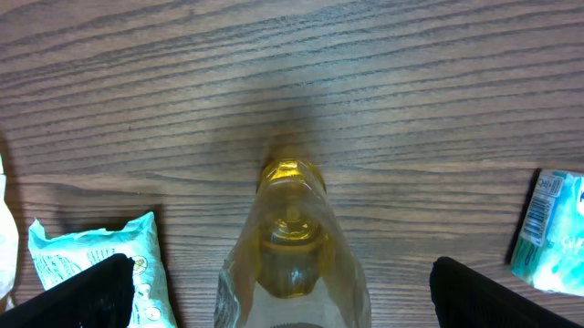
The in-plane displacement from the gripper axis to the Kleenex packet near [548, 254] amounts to 0.16 m right and 0.06 m down.
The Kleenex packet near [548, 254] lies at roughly 0.18 m from the camera.
